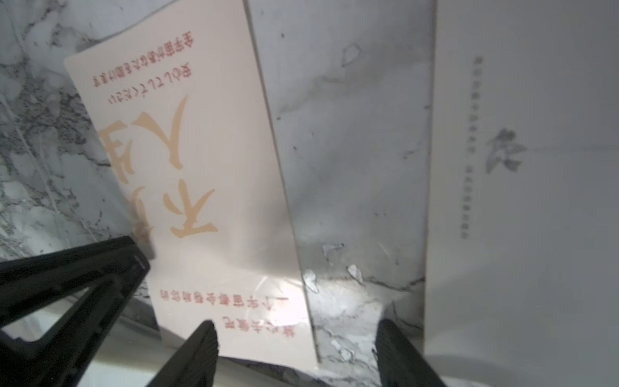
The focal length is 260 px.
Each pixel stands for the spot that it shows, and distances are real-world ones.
### Say how far the point at <380, 169> is from the point at <288, 62>. Use a full sentence.
In the real scene, the point at <380, 169> and the point at <288, 62> are separated by 4.5cm, point to point.

### What's the distance to the point at <339, 265> from the camera position? Use a full sentence.
In this image, the depth of the point at <339, 265> is roughly 10.1cm.

### Is the gap between the camera and the point at <288, 62> smaller than 20cm?
yes

### Which one is less deep in the scene, the point at <572, 158> or the point at <325, 214>? Use a full sentence.
Of the point at <325, 214> and the point at <572, 158>, the one nearer the lens is the point at <572, 158>.

### I'm wondering how far the point at <485, 250> is from the point at <572, 158>. Use a full sentence.
The Euclidean distance from the point at <572, 158> to the point at <485, 250> measures 3.0cm.

### Guess how far the point at <485, 250> is from the lens. Use a full sentence.
Relative to the camera, the point at <485, 250> sits at a depth of 8.2cm.

### What is the true 3D distance from the point at <339, 265> to the point at <325, 214>? Use a full sentence.
Going straight from the point at <339, 265> to the point at <325, 214> covers 2.0cm.

